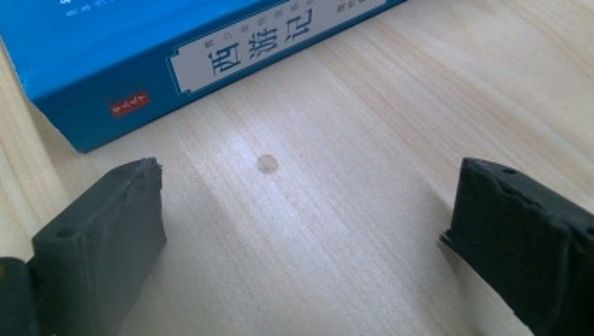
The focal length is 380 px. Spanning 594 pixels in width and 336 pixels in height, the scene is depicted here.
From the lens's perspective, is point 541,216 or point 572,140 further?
point 572,140

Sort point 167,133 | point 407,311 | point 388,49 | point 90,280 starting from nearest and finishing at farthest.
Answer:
point 90,280
point 407,311
point 167,133
point 388,49

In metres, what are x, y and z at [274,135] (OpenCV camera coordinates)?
(-0.007, -0.010, 0.118)

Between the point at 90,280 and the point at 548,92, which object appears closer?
the point at 90,280

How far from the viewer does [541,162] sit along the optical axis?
11.7cm

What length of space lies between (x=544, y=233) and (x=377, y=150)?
0.055 m

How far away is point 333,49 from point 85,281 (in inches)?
4.30

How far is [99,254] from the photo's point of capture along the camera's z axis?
0.062 m

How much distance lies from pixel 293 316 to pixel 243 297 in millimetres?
13

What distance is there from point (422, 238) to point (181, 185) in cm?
7.0

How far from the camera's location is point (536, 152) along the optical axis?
0.119 meters

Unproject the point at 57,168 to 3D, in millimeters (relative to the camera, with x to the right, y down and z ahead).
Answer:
(-74, 0, 110)

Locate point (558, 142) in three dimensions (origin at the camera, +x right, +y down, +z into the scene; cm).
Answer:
(8.2, -0.8, 12.1)

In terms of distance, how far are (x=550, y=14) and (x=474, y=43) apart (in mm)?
36

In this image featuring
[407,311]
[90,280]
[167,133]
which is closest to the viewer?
[90,280]

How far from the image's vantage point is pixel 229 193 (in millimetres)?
108

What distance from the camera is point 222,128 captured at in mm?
119

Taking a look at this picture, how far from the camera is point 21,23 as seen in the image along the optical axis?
0.303ft

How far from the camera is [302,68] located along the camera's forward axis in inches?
5.17

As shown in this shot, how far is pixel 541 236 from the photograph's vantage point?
0.069m

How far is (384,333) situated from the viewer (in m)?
0.093

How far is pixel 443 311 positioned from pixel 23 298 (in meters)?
0.089

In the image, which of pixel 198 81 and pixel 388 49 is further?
pixel 388 49
